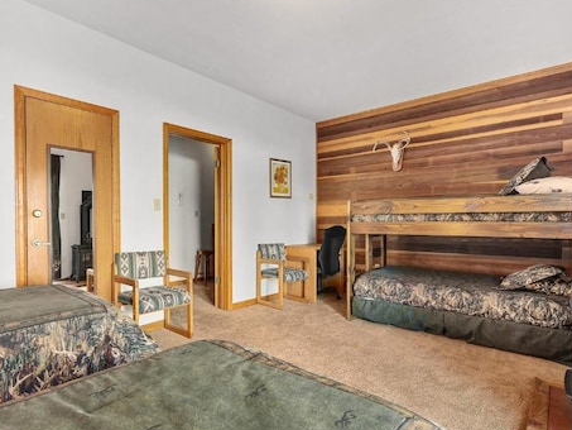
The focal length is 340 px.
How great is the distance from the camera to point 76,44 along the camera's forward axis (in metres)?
2.86

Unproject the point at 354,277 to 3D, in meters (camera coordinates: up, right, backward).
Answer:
(-0.73, 0.80, -3.96)

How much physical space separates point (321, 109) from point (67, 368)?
13.7 ft

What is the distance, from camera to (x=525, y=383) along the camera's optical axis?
2.26m

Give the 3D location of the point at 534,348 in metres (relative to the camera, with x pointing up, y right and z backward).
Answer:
(-1.06, 1.99, -2.67)

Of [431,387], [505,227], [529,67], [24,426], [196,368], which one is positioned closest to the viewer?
[24,426]

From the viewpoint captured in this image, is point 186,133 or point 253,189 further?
point 253,189

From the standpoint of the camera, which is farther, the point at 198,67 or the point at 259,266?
the point at 259,266

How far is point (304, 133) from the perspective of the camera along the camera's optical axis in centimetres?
526

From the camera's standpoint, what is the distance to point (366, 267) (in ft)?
13.4

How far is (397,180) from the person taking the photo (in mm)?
4575

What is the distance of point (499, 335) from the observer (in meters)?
2.82

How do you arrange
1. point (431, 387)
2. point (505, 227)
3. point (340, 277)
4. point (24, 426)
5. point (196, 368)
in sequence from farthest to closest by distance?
1. point (340, 277)
2. point (505, 227)
3. point (431, 387)
4. point (196, 368)
5. point (24, 426)

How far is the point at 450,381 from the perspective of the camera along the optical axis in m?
2.30

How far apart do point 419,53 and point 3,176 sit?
11.6 feet

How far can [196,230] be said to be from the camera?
6.06 metres

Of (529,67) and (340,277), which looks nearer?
(529,67)

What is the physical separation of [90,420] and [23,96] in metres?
2.66

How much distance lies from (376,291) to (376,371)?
3.90 feet

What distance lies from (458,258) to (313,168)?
8.11 ft

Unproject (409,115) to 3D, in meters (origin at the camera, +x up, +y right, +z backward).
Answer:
(1.29, 1.62, -4.46)

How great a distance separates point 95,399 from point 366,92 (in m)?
4.11

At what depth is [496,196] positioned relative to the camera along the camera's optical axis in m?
2.97
